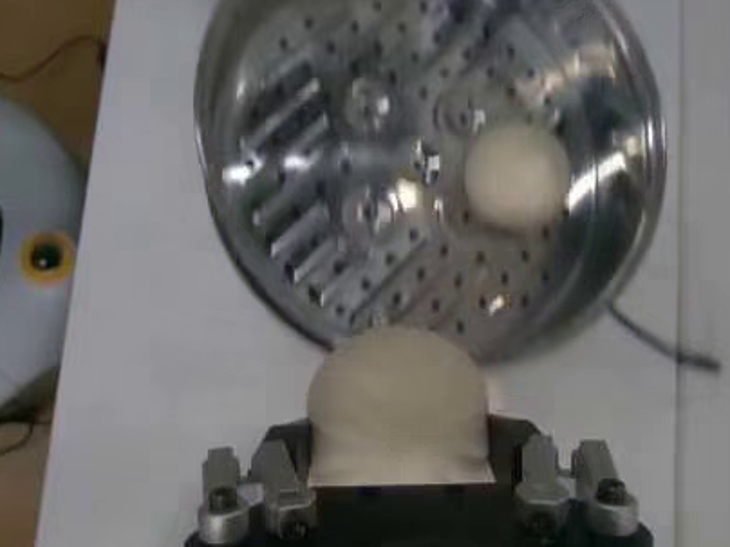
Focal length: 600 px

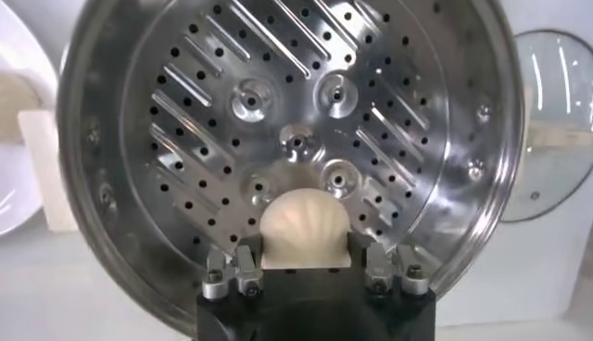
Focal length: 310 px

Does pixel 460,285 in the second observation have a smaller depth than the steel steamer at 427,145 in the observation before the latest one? No.
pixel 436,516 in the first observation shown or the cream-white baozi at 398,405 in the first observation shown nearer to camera pixel 436,516 in the first observation shown
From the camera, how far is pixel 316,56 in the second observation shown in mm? 251
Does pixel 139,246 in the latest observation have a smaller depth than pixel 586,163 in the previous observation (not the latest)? Yes.
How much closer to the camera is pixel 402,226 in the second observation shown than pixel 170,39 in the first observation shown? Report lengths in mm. 279
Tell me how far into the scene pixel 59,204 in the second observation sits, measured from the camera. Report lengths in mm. 204
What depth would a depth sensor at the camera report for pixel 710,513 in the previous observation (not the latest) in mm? 581
